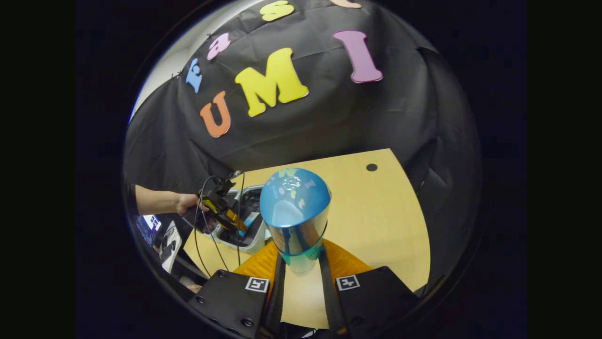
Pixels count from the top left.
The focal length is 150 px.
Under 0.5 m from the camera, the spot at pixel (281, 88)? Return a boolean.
false
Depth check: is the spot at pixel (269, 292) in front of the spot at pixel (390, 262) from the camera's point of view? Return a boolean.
true
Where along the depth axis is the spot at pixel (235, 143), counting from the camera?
0.91 m
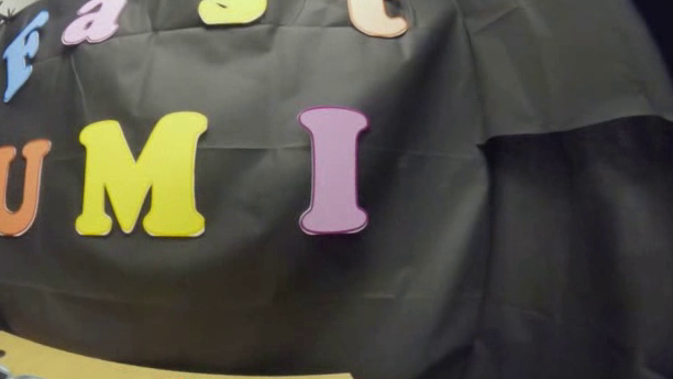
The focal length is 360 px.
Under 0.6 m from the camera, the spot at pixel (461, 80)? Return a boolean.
false
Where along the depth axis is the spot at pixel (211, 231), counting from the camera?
0.77 m
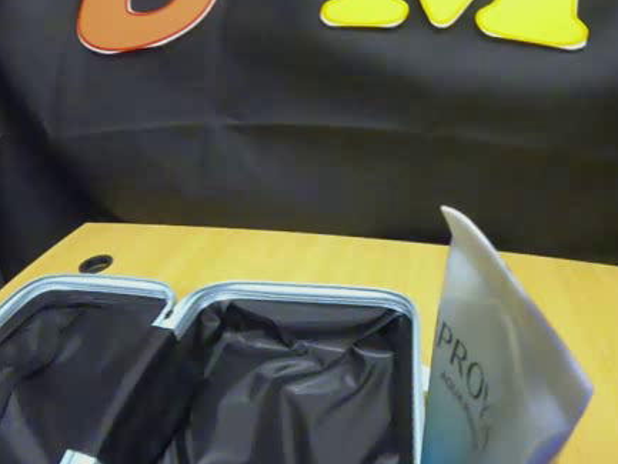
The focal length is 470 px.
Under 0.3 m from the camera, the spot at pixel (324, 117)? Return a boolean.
false
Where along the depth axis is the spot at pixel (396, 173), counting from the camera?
0.62 m
